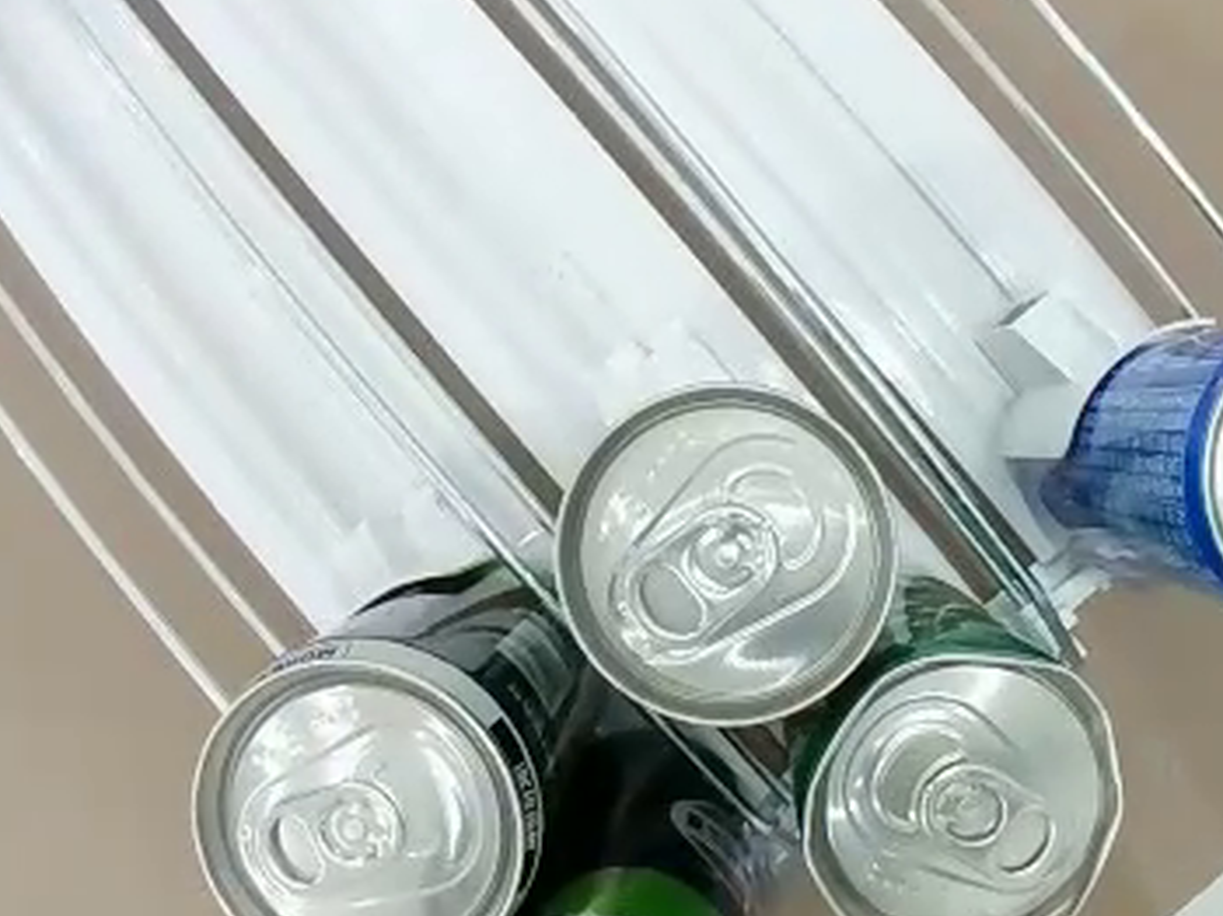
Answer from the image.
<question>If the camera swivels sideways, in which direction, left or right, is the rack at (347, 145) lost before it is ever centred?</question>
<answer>right</answer>
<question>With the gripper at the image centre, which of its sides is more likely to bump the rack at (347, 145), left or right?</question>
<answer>left</answer>
